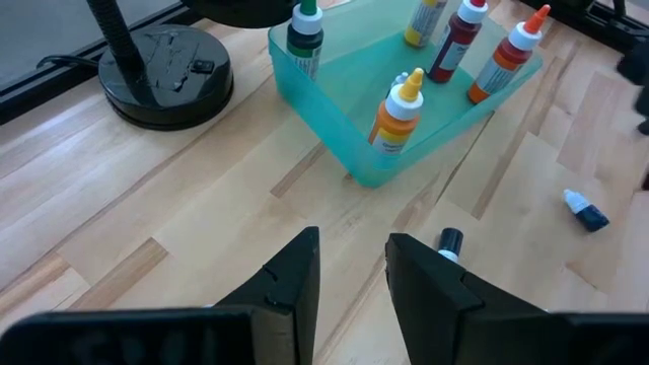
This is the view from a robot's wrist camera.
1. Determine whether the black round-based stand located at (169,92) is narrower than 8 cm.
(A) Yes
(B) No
B
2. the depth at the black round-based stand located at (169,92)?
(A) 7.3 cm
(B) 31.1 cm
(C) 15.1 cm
B
